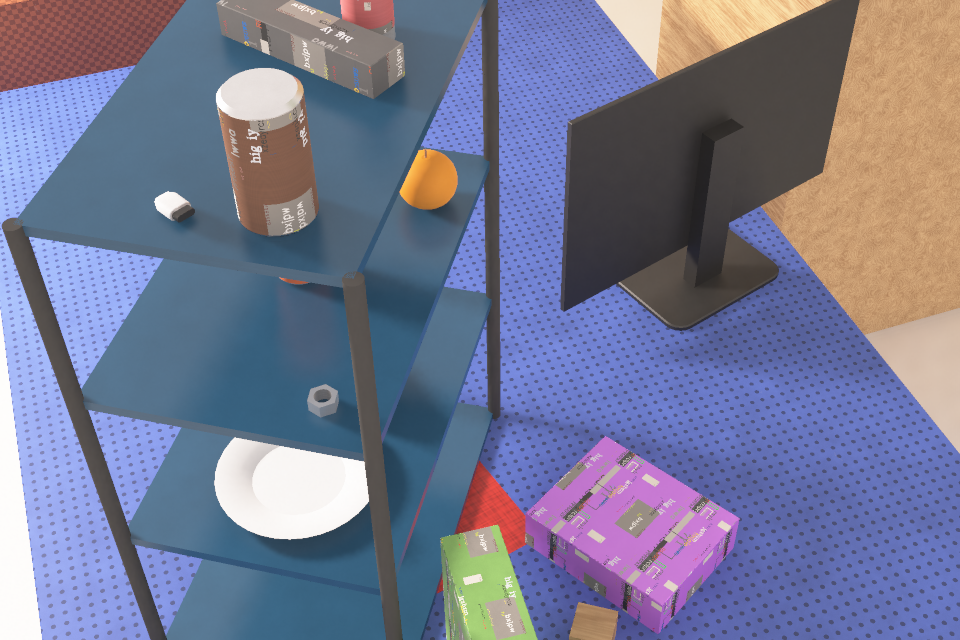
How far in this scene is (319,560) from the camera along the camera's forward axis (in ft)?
4.365

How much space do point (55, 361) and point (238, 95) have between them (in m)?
0.343

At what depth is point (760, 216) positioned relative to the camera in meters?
2.060

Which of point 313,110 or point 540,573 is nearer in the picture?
point 313,110

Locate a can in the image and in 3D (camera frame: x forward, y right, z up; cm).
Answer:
(268, 151), at (97.4, -16.0, 12.7)

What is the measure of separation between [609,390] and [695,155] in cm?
34.6

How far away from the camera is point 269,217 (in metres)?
1.018

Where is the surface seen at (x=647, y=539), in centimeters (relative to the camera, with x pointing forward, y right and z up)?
(154.1, 20.0, -26.2)

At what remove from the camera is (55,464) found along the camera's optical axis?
1718 mm

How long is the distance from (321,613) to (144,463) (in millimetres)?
354

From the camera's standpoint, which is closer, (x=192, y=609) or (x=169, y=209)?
(x=169, y=209)

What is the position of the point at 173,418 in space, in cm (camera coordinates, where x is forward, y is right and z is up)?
(118.7, -28.2, -9.1)

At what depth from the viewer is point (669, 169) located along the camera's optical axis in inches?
69.29

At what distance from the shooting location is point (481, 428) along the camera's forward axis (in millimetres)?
1737

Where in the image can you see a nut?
(324, 406)

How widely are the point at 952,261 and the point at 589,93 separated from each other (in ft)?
3.410

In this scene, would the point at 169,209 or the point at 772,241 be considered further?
the point at 772,241

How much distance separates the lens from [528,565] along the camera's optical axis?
159.2cm

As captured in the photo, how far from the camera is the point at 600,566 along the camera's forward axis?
4.992 feet
